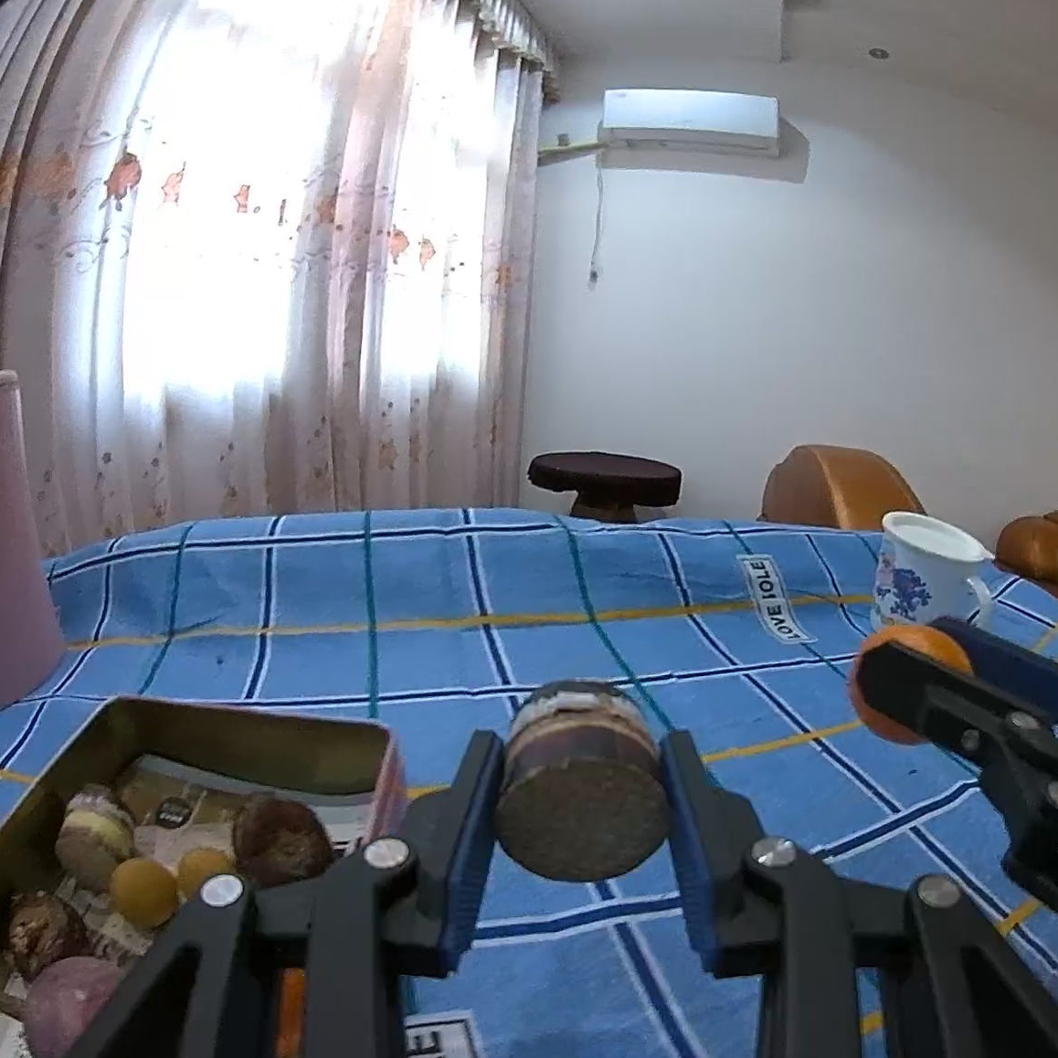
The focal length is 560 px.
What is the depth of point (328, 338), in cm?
116.9
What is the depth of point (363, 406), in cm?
143.3
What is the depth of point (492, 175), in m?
1.720
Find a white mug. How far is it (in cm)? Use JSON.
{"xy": [928, 565], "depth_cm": 37.5}
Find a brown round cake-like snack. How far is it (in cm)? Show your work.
Location: (584, 804)
Endpoints: (504, 781), (659, 781)
Size in the image = 659 − 504 = 155 px
True size ≈ 2.8 cm
Distance = focal length × true size ÷ size in the image = 560 × 2.8 ÷ 155 = 10.1 cm
